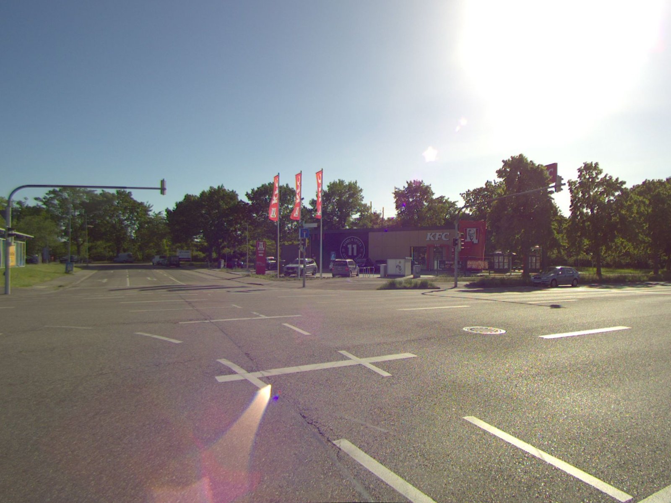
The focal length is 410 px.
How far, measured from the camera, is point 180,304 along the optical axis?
13842 mm

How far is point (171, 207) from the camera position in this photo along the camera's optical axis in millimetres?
81704

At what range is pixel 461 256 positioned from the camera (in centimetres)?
4084

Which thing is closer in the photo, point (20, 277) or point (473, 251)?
point (20, 277)

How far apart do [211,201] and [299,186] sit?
49.6 m

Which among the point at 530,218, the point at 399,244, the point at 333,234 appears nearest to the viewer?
the point at 530,218

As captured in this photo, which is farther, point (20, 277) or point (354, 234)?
point (354, 234)

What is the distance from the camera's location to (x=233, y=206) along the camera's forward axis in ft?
265

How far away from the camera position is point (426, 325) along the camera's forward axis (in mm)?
8634

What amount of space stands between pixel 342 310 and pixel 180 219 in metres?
74.4

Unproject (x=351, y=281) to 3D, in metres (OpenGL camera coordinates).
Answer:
(1.14, -2.04, -28.73)

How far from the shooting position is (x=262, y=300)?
15.4 m

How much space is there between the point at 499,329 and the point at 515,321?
131cm

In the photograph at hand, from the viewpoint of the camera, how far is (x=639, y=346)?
6.69 m

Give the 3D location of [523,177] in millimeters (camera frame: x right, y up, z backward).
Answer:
(17096, 6435, -36397)

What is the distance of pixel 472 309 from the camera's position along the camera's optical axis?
11265 mm

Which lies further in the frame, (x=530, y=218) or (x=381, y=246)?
(x=381, y=246)

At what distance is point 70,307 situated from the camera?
1298 cm

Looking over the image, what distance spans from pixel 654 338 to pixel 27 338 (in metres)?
11.2

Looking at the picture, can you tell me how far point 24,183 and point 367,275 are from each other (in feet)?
75.3

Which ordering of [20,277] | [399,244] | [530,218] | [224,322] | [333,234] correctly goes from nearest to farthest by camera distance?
1. [224,322]
2. [20,277]
3. [530,218]
4. [399,244]
5. [333,234]

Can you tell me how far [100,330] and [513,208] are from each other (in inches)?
1413

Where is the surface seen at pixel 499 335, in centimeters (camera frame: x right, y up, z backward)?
(307, -151, -749)
